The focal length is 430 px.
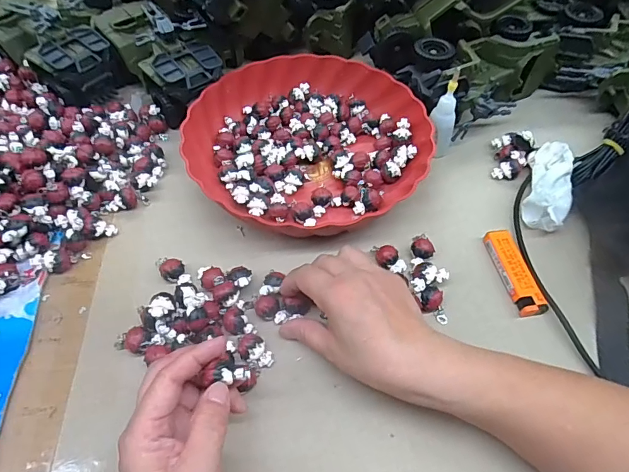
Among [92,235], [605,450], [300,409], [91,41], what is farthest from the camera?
[91,41]

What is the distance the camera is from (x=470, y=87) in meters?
0.464

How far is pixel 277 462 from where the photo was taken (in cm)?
29.8

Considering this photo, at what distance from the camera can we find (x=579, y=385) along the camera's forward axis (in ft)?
0.871

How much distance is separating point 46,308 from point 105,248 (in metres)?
0.069

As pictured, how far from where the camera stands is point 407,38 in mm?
482

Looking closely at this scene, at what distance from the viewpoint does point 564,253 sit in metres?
0.393

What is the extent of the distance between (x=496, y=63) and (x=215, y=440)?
484 mm

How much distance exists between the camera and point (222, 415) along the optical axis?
0.249 m

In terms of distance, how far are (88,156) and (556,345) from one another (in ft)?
1.518

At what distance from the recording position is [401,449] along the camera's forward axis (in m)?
0.299

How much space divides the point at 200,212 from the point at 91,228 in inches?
3.84

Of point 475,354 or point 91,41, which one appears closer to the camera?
point 475,354

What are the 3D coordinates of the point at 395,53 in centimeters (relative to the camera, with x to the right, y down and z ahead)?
(9.4, -21.1, 49.5)

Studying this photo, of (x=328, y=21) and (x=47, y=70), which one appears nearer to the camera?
(x=47, y=70)

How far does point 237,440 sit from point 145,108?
37.2 centimetres

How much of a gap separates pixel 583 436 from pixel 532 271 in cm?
15.6

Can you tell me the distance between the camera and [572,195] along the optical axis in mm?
413

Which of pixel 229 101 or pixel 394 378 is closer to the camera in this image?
pixel 394 378

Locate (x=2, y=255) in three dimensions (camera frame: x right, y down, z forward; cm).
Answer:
(-26.7, 1.7, 36.5)

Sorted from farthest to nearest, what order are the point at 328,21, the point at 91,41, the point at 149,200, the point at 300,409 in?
the point at 328,21
the point at 91,41
the point at 149,200
the point at 300,409

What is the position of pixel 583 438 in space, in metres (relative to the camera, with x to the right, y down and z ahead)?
(0.157, 0.118, 0.250)

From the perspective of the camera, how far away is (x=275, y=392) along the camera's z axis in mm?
325
